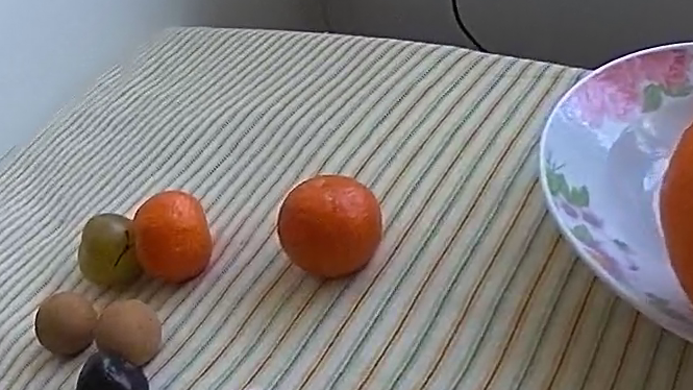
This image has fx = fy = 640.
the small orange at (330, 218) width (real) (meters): 0.038
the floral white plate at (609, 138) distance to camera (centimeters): 23.6
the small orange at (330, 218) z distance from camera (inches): 8.9
